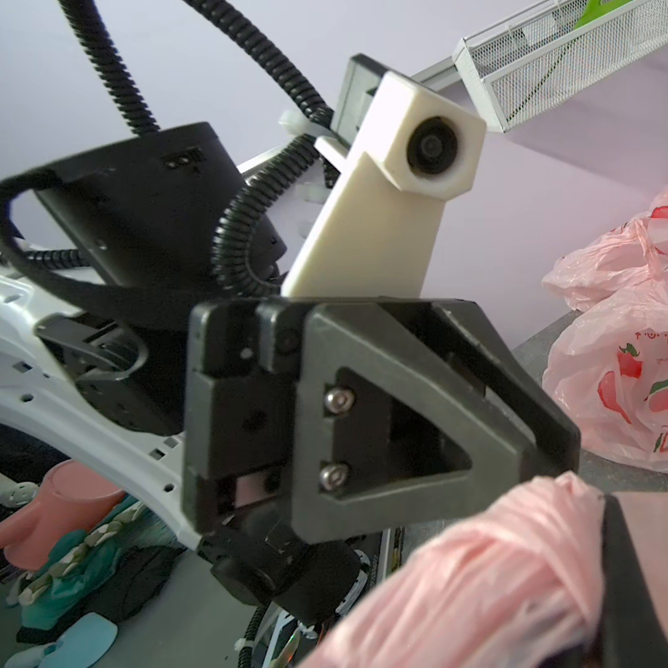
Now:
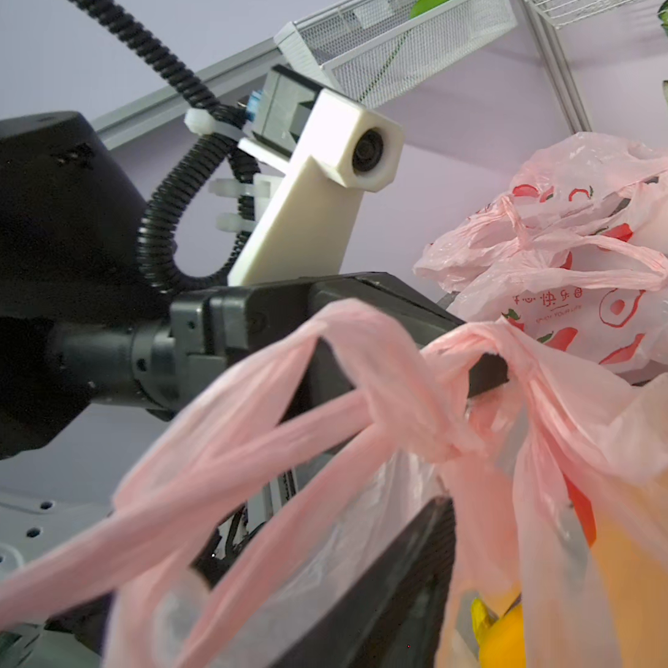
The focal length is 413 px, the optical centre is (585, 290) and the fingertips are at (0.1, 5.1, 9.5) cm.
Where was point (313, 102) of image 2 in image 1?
[376, 88]
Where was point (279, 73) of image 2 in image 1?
[355, 62]
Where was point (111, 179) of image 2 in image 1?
[216, 183]
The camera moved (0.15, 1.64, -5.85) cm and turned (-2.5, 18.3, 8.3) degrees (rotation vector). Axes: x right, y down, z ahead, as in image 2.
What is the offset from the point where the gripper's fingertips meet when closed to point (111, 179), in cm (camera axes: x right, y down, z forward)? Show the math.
In image 1: (216, 183)
Lens distortion: small
With the camera's turn undone = (216, 183) rotated by (2.5, -18.3, -8.3) degrees = (-165, 200)
Shift in x = -165 - 111 = -276 px
Pixels from centre = -165 - 585 = -750 px
Depth = (focal length * move right - pixels from centre * move ahead) / shift = (413 * 0.15 - (-750) * (-5.85)) / (-276) = (61.95 - 4387.5) / (-276) = -4325.55 / (-276) = 15.7 cm
Right of the camera ≈ -18.1 cm
Down from the camera ≈ -3.9 cm
From the fingertips = (right, down, depth) - fingertips = (-18.1, -3.9, 15.7) - (0.1, 5.1, 9.5) = (-18.2, -9.0, 6.2) cm
Would closing now pinch that exact spot? no
